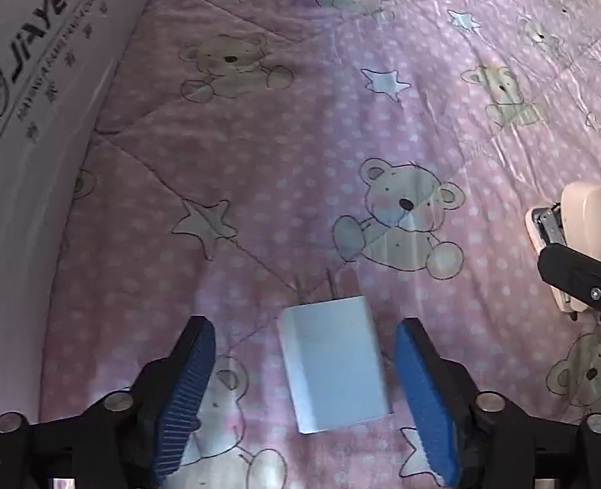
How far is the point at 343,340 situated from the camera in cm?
12.6

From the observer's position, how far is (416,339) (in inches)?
4.19

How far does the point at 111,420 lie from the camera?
70 millimetres

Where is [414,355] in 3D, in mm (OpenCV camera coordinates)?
(31, 30, 101)

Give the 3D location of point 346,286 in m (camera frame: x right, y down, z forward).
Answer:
(0.018, 0.017, 0.154)

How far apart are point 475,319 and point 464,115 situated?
12.1 cm

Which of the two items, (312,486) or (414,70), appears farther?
(414,70)

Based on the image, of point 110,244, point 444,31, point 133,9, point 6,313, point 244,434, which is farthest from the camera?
point 444,31

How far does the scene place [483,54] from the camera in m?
0.241

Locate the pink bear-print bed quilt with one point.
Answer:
(433,58)

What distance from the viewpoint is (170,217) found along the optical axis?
0.157 metres

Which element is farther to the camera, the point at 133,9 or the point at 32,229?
the point at 133,9

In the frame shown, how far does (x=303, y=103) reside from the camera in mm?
193

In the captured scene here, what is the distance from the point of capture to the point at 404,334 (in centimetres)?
11.2

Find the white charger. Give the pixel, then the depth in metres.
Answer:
(337, 372), 0.123 metres

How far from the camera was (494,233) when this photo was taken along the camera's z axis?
0.567 feet

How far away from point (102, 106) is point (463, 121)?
19.9cm

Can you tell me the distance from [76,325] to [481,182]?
197mm

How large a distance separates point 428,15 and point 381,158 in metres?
0.161
